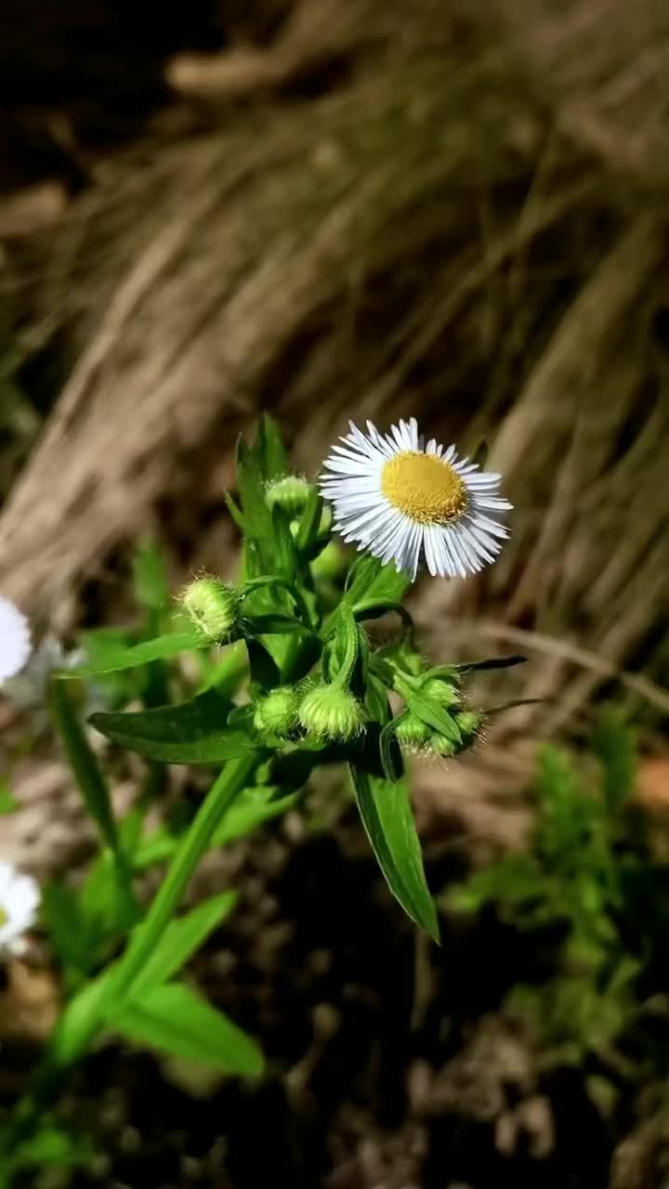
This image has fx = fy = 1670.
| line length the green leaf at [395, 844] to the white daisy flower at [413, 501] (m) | 0.03 |
